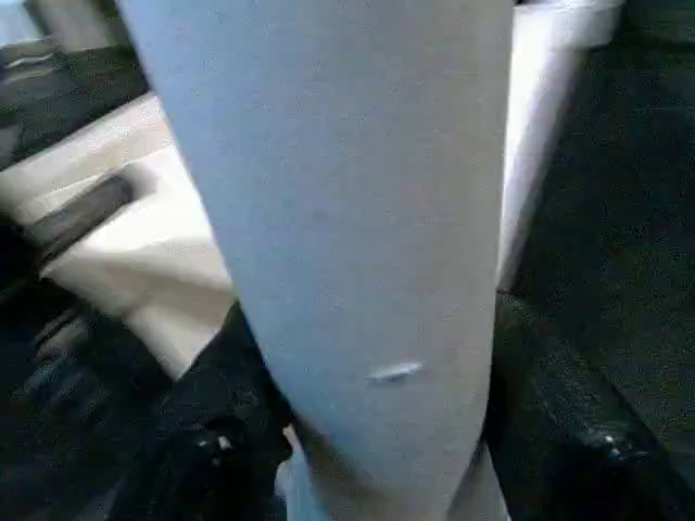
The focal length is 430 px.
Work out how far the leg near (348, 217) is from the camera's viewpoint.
Relative to the camera, the leg near (348, 217) sits at a depth of 2.0 inches.

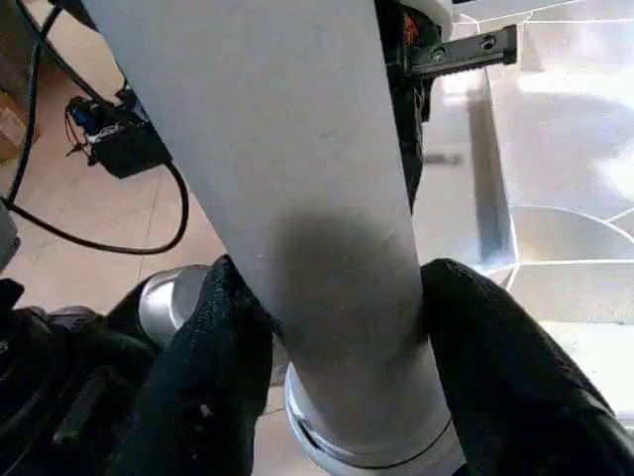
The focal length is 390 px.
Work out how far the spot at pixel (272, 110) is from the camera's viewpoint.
Relative to the camera, the spot at pixel (272, 110) sits at a depth of 2.3 inches.

